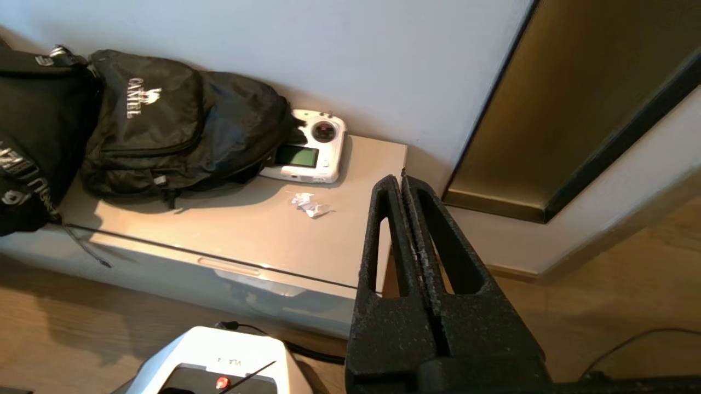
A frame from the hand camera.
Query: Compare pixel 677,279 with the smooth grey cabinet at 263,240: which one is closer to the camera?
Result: It looks like the smooth grey cabinet at 263,240 is nearer.
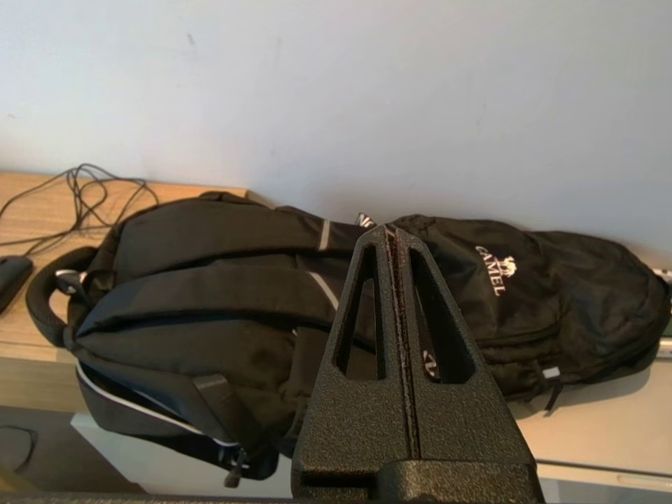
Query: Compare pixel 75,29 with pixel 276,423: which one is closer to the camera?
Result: It looks like pixel 276,423 is nearer.
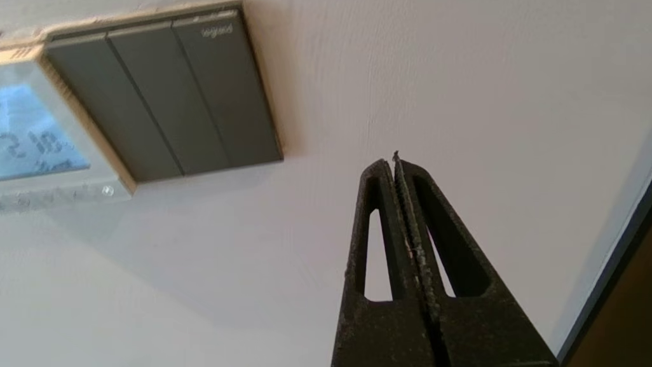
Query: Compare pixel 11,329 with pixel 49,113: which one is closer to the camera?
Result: It looks like pixel 49,113 is nearer.
